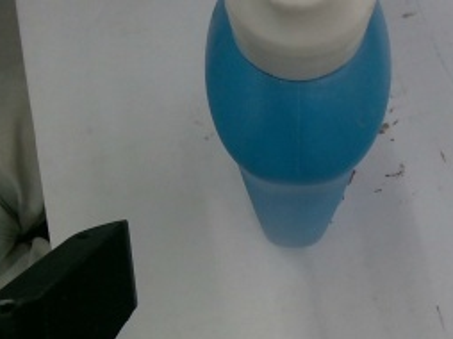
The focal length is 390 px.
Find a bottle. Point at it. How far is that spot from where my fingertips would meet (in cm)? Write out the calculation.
Where the fingertips would meet: at (306, 236), depth ≈ 11.2 cm
Bottle: at (296, 50), depth ≈ 7.9 cm
Ahead = object depth − fingertip depth = 7.9 − 11.2 = -3.3 cm
Right of the fingertips ≈ -0.5 cm
Down from the fingertips ≈ -4.0 cm
Distance = √(ahead² + right² + down²) = √((-3.3)² + (-0.5)² + (-4.0)²) = 5.2 cm
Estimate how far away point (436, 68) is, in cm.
27.7
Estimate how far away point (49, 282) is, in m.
0.07
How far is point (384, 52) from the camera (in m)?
0.10
